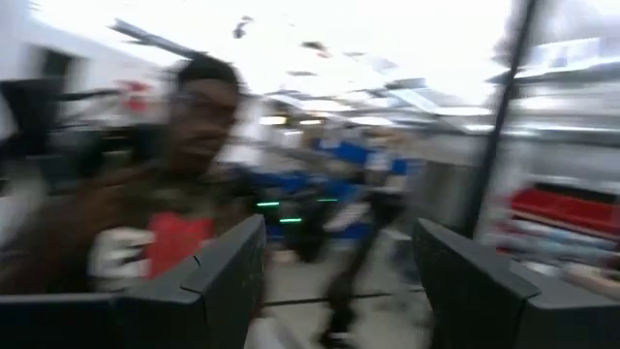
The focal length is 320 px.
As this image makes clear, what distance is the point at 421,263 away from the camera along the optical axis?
96mm

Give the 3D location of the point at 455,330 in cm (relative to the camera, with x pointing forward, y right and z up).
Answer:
(7.9, 3.7, -3.9)

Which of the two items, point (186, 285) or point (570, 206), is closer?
point (186, 285)

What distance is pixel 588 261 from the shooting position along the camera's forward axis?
248.6 centimetres

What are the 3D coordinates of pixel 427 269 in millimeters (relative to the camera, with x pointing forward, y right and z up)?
(92, 34, -28)

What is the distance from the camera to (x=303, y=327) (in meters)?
2.367

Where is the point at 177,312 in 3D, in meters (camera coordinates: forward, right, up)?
(0.049, -0.021, -0.022)

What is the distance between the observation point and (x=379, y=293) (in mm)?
3372

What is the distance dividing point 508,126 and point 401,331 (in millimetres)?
2674

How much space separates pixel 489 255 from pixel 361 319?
297.9 centimetres

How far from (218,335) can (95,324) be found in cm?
3.6

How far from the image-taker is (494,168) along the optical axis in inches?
19.59

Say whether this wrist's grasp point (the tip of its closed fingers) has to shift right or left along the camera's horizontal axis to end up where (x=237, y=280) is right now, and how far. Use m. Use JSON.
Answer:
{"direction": "left", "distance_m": 0.028}

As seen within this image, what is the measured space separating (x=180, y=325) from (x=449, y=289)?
65mm

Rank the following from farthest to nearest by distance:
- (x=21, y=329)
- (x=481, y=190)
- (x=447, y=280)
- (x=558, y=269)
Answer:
(x=558, y=269), (x=481, y=190), (x=447, y=280), (x=21, y=329)

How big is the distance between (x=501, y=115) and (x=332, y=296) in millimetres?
475

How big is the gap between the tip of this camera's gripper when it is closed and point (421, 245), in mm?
27

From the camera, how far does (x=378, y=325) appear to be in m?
2.722

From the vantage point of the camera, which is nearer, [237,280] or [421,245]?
[237,280]

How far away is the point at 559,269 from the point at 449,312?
7.917 feet

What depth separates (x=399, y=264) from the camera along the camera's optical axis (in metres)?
3.247

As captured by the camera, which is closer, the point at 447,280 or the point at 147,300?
the point at 147,300

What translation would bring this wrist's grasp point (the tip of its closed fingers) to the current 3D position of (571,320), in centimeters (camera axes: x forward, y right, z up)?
(-6.1, 3.0, -0.4)

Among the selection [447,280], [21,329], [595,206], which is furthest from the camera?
[595,206]

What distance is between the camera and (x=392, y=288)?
3333 mm

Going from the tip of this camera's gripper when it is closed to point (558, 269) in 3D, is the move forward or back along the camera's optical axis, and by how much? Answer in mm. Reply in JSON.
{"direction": "forward", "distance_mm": 1794}

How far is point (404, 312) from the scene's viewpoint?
3097 millimetres
